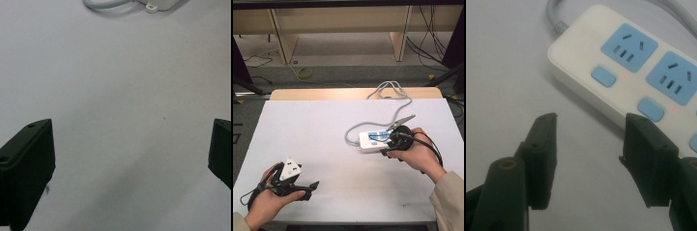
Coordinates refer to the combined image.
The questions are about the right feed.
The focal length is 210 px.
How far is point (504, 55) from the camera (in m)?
0.199
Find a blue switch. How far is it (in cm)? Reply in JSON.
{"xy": [650, 108], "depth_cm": 14.8}
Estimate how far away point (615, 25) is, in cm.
17.0
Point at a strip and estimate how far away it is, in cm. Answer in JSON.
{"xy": [661, 81], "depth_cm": 15.3}
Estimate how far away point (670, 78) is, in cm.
15.3
